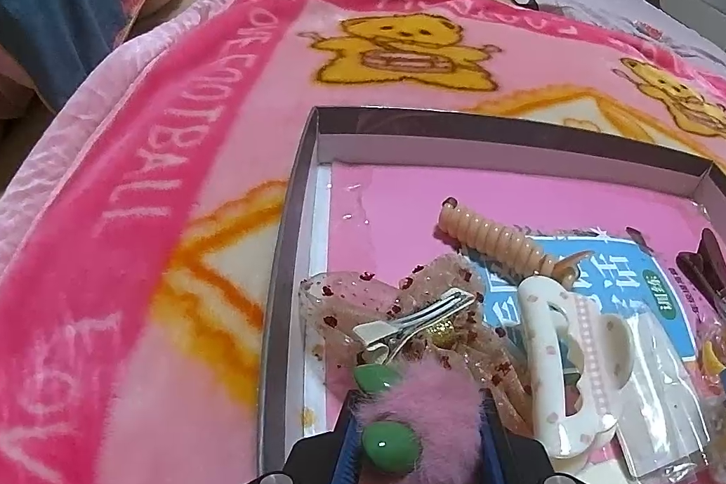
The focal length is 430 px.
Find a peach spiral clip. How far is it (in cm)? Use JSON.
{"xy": [496, 240], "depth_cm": 20.5}
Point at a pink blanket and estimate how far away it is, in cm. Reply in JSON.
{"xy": [138, 275], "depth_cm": 18.6}
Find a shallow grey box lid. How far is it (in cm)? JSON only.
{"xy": [296, 219], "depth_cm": 18.2}
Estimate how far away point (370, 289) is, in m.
0.161
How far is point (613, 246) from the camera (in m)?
0.235
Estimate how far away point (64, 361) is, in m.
0.152
